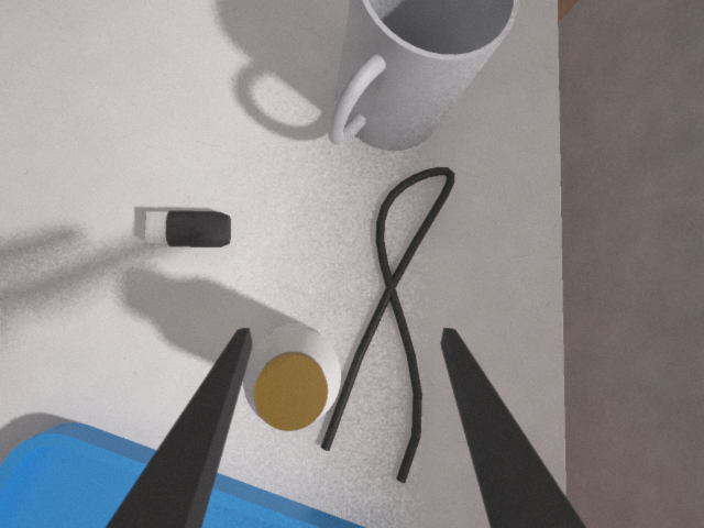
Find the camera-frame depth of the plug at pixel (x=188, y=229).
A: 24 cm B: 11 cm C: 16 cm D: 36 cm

A

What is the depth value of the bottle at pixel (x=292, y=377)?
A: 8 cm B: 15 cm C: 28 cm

B

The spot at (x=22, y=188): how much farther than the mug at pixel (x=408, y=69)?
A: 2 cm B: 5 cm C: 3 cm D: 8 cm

B

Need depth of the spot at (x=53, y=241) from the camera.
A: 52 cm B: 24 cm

B

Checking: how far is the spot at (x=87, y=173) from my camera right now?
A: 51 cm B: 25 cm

B

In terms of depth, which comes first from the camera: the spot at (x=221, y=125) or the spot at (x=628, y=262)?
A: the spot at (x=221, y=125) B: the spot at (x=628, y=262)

A

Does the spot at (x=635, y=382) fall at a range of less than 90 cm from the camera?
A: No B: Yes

B

